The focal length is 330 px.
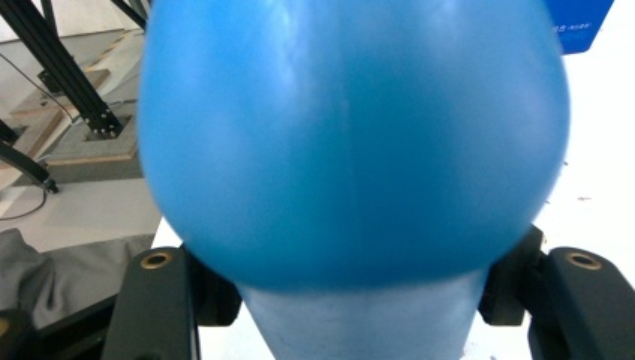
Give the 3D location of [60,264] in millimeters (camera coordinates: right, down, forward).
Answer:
(-286, 95, 361)

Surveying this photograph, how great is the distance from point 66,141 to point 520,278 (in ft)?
6.293

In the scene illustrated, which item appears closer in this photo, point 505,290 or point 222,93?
point 222,93

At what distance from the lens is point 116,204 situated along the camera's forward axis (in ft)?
4.055

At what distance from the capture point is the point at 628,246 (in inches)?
7.09

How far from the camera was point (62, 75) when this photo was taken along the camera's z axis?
129.8cm

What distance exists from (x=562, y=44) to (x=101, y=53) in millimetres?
2790

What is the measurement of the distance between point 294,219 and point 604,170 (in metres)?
0.265

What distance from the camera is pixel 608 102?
0.866 feet

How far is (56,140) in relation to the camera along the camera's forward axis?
160.1 cm

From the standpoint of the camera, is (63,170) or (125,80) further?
(125,80)

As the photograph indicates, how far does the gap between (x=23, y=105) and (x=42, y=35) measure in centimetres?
95.3

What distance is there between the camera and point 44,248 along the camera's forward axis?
3.750ft

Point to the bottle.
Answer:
[352,135]

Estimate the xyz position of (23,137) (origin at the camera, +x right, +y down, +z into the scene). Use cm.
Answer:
(-146.4, -21.1, 161.1)

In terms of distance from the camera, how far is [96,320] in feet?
0.221

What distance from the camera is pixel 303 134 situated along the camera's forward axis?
37mm
